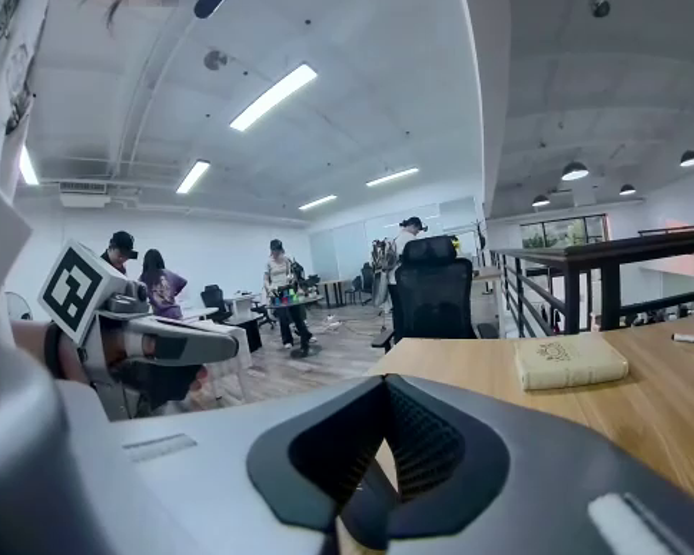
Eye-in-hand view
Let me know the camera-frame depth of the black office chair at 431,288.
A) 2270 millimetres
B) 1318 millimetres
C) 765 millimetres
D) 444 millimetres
B
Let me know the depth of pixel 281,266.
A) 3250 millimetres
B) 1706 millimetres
A
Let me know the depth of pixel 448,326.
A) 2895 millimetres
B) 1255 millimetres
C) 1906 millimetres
B
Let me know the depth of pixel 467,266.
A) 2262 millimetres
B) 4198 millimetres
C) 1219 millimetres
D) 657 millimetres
C
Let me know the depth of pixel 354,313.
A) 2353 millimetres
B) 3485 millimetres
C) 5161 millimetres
C
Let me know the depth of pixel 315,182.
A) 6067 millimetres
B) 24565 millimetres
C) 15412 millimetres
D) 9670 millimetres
A
